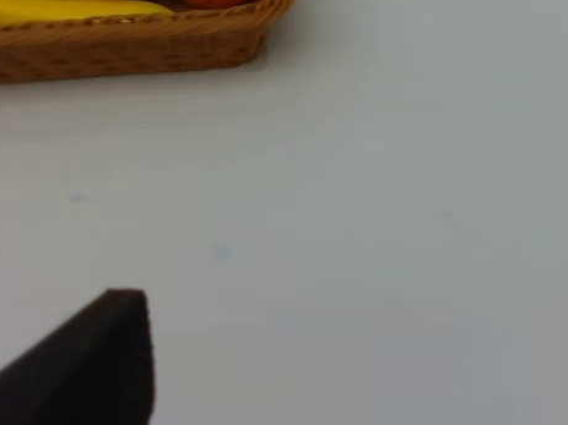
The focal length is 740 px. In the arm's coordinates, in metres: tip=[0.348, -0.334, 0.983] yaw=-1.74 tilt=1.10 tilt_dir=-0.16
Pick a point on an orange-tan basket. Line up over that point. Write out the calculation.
Orange-tan basket: at (167, 45)
Where the gripper would land: below the image
Gap right in the image ≈ -0.138 m
Gap up in the image ≈ 0.300 m
Image right, in the arm's axes = (cos(yaw), sin(yaw)) = (cos(-1.74), sin(-1.74)) = (-0.168, -0.986)
Image up, in the arm's axes = (-sin(yaw), cos(yaw)) = (0.986, -0.168)
Move = gap right × image right + gap up × image up = -0.138 × (-0.168, -0.986) + 0.300 × (0.986, -0.168) = (0.319, 0.086) m
Goal = tip + move = (0.348, -0.334) + (0.319, 0.086) = (0.667, -0.248) m
Distance to move = √(0.319² + 0.086²) = 0.330 m
Already lined up (within 0.02 m)? 0.330 ≥ 0.02, so no
